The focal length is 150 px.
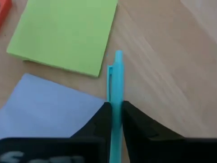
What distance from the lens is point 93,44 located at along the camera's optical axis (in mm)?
121

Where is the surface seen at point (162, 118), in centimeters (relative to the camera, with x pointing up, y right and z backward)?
(-2.8, 4.0, -11.2)

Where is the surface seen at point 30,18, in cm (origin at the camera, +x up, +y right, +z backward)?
(5.3, -6.6, -12.0)

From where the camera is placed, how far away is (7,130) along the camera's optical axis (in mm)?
102

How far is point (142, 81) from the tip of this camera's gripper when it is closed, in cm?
3.1

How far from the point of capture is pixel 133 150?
0.251ft

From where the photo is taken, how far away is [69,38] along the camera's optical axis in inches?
4.70

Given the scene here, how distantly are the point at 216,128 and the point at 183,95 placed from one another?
0.031 m

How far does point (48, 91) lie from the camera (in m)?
0.117

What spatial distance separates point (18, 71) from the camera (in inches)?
5.03

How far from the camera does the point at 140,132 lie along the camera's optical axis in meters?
0.066

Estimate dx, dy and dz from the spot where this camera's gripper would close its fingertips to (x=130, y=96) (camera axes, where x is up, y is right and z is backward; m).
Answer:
(0.007, 0.012, -0.008)

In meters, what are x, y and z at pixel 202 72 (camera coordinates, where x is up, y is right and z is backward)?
(0.007, 0.074, -0.119)

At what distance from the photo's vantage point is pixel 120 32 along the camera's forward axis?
5.19 inches

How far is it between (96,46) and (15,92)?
7.6 centimetres

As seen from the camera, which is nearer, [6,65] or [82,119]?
[82,119]

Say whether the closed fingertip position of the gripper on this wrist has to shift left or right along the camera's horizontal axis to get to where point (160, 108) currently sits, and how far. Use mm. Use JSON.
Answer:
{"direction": "right", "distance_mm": 35}

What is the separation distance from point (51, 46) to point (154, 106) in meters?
0.094

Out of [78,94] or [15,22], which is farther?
[15,22]

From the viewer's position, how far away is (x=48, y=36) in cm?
11.7

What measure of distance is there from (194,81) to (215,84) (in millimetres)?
15

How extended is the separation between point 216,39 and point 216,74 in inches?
1.22

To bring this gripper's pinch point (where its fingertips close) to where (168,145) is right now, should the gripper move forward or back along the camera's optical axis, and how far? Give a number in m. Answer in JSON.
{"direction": "back", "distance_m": 0.065}

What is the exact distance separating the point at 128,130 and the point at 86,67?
0.058 metres

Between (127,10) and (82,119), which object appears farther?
(127,10)
